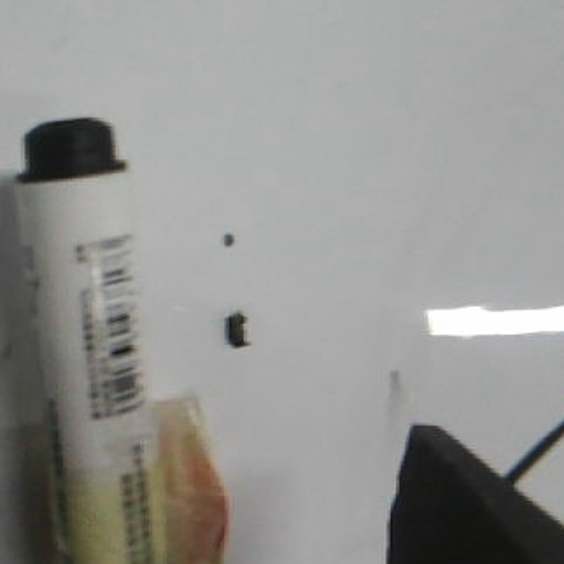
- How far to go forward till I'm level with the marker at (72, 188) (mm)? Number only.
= 16
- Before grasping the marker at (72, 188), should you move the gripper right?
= Nope.
